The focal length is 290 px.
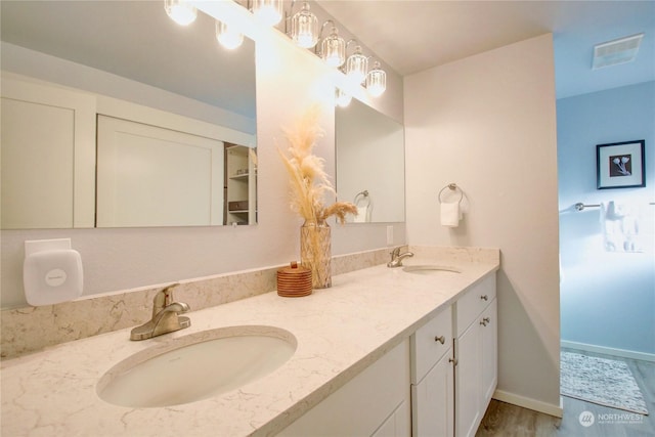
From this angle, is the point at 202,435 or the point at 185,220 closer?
the point at 202,435

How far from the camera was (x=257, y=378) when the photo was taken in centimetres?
73

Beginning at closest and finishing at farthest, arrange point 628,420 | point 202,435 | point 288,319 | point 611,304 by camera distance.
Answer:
point 202,435 < point 288,319 < point 628,420 < point 611,304

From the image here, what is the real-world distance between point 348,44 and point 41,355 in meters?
1.70

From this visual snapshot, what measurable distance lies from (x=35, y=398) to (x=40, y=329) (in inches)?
9.6

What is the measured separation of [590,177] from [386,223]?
1949 mm

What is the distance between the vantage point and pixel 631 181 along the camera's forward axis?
231 centimetres

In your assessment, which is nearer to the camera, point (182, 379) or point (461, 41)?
point (182, 379)

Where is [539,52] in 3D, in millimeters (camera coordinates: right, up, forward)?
(1226, 957, 1688)

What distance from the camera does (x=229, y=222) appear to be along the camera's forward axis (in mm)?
1035

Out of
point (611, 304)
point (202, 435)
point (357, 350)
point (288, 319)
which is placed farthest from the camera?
point (611, 304)

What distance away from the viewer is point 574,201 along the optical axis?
2547 mm

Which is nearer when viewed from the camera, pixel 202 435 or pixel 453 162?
pixel 202 435

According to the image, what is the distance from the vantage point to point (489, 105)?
1847 millimetres

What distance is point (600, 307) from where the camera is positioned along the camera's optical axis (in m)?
2.40

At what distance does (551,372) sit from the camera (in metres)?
1.66

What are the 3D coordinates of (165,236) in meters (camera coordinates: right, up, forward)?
(-0.48, -0.05, 0.87)

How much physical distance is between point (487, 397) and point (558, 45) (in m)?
2.09

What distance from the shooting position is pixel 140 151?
2.66ft

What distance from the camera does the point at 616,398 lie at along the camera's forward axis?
5.74 ft

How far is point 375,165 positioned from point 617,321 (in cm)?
236

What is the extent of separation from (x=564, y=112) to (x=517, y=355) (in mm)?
2183

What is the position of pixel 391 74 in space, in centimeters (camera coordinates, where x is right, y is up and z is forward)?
(45, 101, 204)
